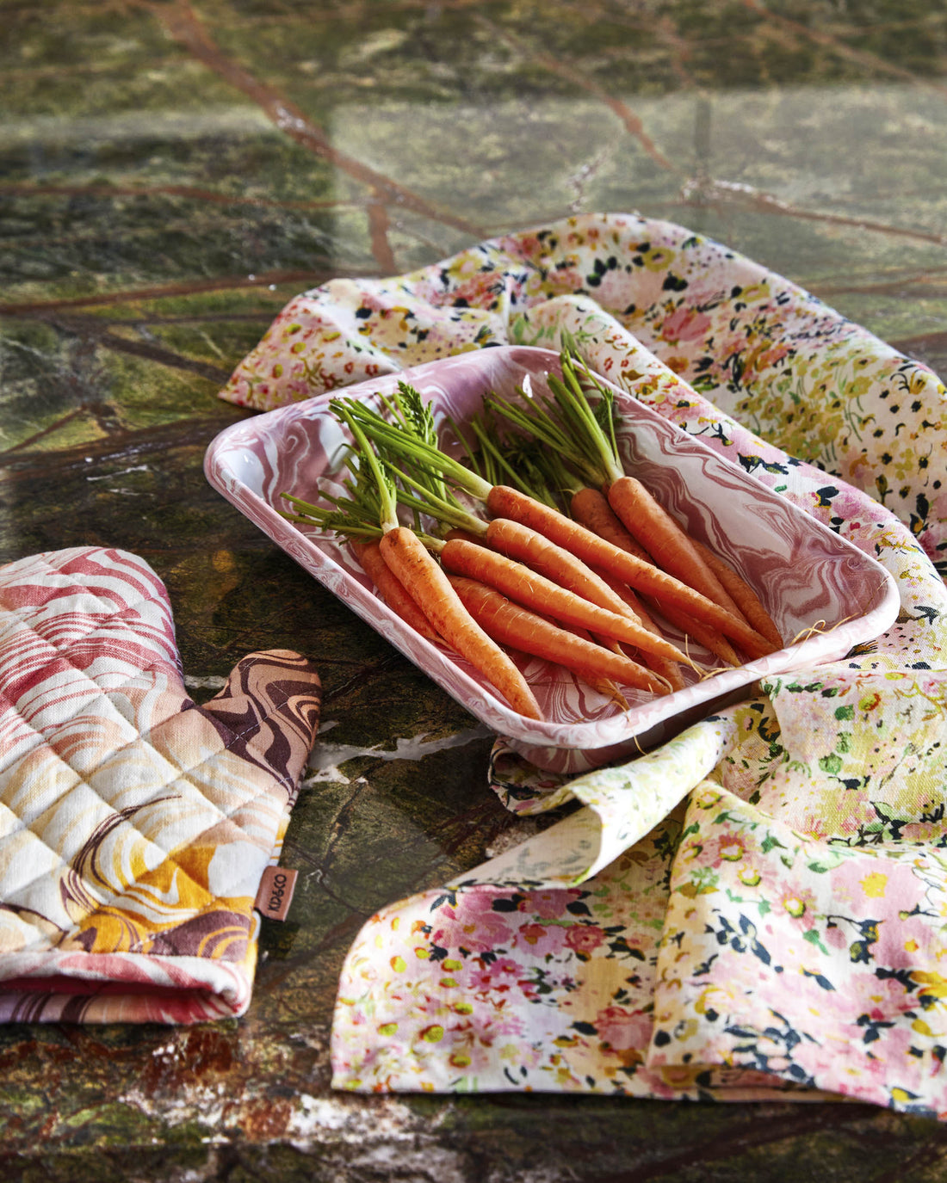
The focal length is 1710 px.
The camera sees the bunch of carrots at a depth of 928 millimeters.
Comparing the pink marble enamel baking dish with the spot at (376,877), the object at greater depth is the pink marble enamel baking dish.
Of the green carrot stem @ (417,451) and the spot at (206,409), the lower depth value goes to the green carrot stem @ (417,451).
